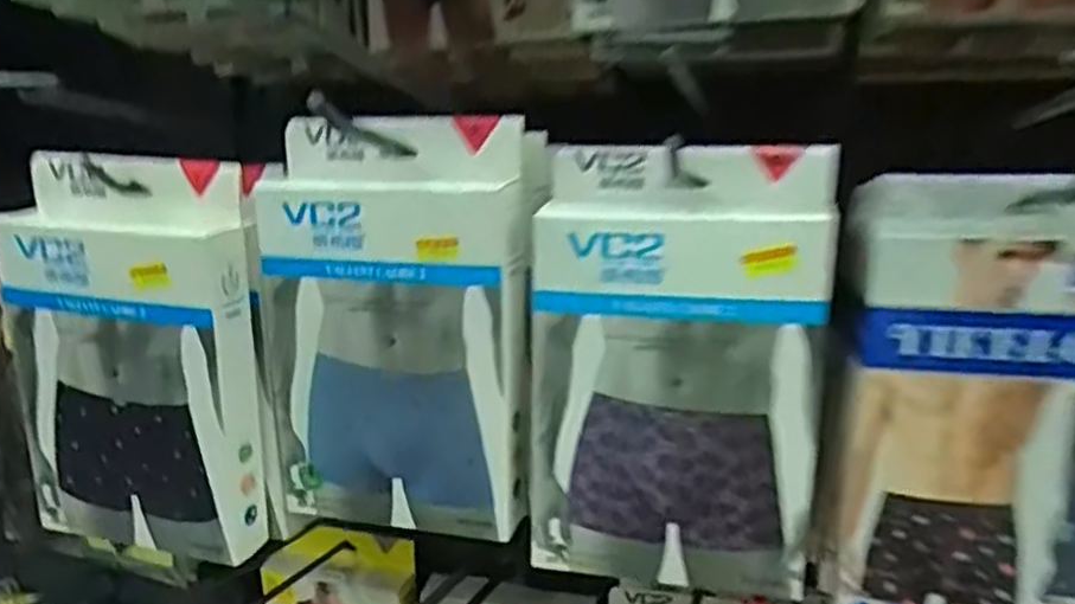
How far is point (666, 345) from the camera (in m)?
0.389
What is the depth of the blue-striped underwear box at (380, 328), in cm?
44.2
